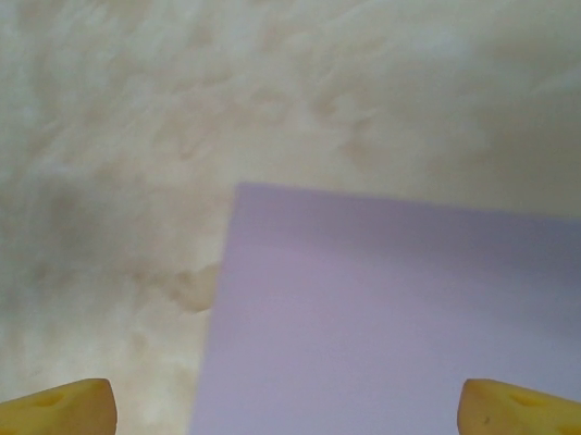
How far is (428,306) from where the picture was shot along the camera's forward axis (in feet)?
0.56

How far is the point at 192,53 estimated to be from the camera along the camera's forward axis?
256mm

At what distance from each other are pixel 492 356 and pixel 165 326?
0.16 m

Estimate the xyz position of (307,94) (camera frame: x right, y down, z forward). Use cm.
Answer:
(0.8, -6.1, 21.4)

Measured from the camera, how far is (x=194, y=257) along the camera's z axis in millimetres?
232

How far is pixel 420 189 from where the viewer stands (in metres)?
0.18

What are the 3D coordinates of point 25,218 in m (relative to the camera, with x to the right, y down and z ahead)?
(-0.196, 0.000, 0.313)

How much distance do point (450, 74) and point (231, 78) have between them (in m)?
0.12

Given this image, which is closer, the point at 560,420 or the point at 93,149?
the point at 560,420

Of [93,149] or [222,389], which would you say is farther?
[93,149]

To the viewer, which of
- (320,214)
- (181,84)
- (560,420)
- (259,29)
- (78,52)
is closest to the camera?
(560,420)

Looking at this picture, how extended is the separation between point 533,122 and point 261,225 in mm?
125

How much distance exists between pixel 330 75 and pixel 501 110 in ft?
0.26

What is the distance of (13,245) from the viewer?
1.034 feet

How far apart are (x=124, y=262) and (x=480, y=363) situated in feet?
0.66

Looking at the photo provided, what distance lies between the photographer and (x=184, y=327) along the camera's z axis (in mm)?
227

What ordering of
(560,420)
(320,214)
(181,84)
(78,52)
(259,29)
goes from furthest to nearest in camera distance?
1. (78,52)
2. (181,84)
3. (259,29)
4. (320,214)
5. (560,420)

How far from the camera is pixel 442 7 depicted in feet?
0.62

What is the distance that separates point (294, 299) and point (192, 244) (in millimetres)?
70

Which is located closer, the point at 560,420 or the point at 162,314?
the point at 560,420

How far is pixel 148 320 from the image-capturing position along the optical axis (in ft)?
0.79

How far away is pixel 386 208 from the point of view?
0.611 feet

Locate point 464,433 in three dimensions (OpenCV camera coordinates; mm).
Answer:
(38, 47, 91)
